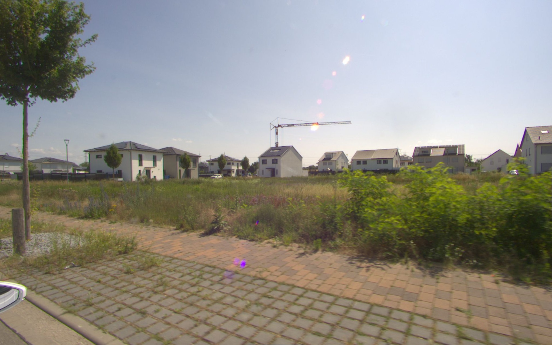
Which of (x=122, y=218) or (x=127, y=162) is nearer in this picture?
(x=122, y=218)

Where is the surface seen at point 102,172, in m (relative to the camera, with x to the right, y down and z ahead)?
(-31.93, -0.98, 51.89)

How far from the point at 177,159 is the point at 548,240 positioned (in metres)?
70.5

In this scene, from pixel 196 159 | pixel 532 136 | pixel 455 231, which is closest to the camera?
pixel 455 231

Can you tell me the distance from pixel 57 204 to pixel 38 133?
266 inches

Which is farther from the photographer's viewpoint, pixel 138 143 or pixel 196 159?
pixel 196 159

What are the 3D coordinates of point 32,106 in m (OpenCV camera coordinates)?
(-5.49, -1.55, 6.36)

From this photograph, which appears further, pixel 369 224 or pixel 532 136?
pixel 532 136

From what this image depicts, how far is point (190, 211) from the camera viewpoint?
26.7 ft

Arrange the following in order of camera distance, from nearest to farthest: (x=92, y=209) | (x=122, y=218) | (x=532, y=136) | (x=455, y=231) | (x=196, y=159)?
(x=455, y=231) < (x=122, y=218) < (x=92, y=209) < (x=532, y=136) < (x=196, y=159)

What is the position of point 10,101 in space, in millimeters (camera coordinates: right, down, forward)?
(-5922, -1639, 6289)

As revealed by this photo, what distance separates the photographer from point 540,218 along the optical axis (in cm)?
407

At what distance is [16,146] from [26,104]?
0.93 meters

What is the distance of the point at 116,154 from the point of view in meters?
39.9

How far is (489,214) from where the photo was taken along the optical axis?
456cm

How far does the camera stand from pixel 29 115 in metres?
6.33

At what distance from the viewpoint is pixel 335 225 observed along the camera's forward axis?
18.1ft

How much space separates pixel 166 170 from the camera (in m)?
69.2

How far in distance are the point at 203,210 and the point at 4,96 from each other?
16.5 ft

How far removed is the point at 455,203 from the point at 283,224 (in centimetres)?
342

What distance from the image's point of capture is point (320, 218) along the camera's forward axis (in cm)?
663

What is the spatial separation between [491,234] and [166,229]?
683 cm

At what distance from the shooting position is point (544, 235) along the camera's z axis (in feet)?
13.5
